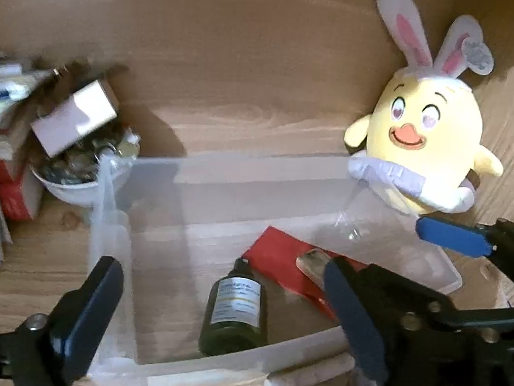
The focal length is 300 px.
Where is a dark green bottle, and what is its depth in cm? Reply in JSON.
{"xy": [234, 316], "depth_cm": 16.8}
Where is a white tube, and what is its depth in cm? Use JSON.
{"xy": [308, 377], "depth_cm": 17.6}
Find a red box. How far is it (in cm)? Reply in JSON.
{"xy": [276, 251], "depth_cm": 26.4}
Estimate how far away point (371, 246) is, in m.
0.285
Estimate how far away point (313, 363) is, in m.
0.189
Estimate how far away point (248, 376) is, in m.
0.179
